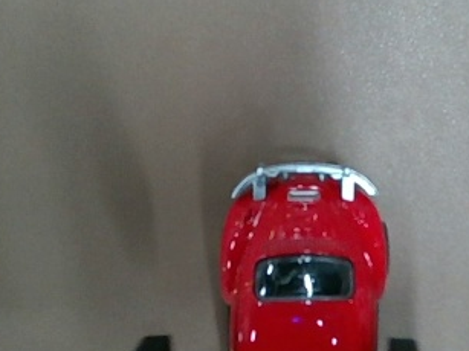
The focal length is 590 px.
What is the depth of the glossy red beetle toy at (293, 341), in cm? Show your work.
Actual size ≈ 3.5 cm
Edge pixels: (229, 341), (376, 341)
Apparent size = 376 − 229 = 147 px
Distance = focal length × actual size / apparent size = 590 × 3.5 / 147 = 14.0 cm
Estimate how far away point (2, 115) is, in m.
0.166
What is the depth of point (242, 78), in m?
0.168
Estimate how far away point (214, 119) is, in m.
0.169
